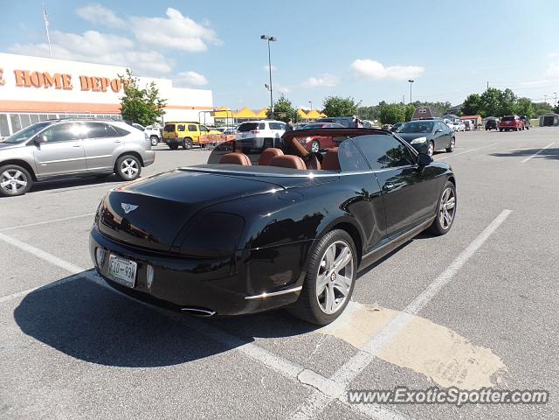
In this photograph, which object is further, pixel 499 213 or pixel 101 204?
pixel 499 213

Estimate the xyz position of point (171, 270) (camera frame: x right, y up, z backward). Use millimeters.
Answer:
(-657, -370, -2354)

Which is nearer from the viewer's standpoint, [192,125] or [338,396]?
[338,396]

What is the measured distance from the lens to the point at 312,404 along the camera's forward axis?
2.09 m

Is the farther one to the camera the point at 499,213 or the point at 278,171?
the point at 499,213

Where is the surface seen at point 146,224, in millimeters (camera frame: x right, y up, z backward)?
(-877, -95, -2543)

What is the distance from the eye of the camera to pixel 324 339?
107 inches

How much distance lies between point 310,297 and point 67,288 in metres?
2.36

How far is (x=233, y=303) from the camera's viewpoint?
7.76 ft

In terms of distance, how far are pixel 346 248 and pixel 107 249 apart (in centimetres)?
174

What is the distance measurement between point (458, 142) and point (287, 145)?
26.0 meters

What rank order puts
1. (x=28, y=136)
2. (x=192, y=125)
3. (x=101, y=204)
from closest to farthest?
(x=101, y=204)
(x=28, y=136)
(x=192, y=125)

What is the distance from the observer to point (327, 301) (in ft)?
9.47

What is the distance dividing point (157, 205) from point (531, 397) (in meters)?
2.47

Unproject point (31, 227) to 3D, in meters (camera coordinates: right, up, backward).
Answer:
(-3.77, -0.26, -5.86)

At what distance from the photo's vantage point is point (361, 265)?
3232 millimetres

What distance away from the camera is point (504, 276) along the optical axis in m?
3.72

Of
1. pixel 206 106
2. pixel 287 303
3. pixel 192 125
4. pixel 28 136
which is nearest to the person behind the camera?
pixel 287 303

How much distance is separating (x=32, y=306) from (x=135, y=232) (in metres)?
1.45

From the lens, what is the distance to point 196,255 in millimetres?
2332

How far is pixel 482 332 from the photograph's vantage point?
2756mm

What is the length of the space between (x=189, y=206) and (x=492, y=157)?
16.0 metres

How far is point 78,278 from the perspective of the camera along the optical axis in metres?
3.79
